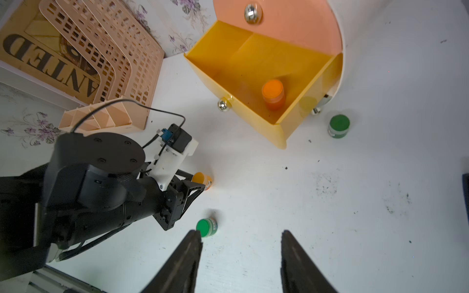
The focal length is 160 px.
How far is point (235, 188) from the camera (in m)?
0.365
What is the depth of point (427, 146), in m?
0.265
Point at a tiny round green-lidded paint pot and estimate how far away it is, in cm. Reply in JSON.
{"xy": [339, 124], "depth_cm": 29.5}
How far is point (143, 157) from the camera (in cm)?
18.8
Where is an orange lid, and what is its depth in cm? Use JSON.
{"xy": [272, 88], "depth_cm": 25.1}
